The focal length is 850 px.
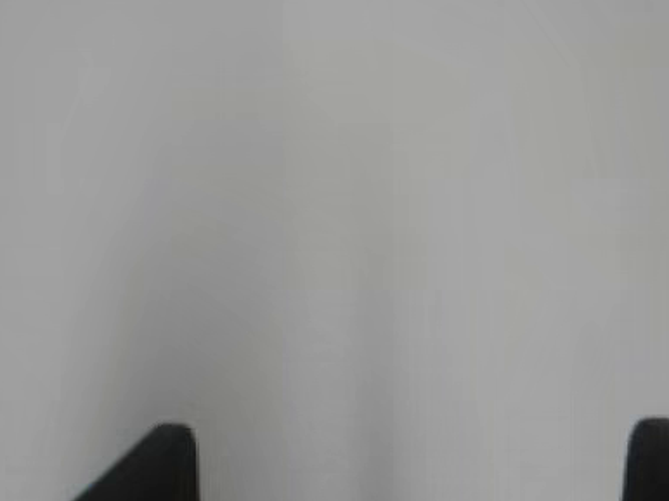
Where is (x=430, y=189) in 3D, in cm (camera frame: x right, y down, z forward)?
(4.8, -3.0, 42.2)

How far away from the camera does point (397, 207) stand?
1.372 ft

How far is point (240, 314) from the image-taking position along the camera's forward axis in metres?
0.396

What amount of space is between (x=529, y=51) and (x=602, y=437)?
21.3 centimetres

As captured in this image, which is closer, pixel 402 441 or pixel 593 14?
pixel 402 441

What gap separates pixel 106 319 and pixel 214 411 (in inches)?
2.66

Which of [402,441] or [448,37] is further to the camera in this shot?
[448,37]

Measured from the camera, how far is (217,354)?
0.387 metres

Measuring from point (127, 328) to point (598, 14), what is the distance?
303 millimetres

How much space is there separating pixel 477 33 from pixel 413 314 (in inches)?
6.77

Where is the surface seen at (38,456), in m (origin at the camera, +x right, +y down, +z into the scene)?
(-0.123, 0.086, 0.371)

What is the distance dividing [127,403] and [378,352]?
111 mm

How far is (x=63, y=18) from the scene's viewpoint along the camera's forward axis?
1.573ft

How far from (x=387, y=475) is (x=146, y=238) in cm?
16.1

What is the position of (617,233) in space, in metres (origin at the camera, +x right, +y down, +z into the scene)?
(0.138, -0.008, 0.407)

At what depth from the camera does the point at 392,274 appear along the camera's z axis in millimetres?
401

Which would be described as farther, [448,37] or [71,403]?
[448,37]

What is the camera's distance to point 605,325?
0.386 meters

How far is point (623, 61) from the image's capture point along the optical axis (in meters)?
0.454

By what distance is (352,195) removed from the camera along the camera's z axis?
422mm

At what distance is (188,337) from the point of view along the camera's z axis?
1.286 ft
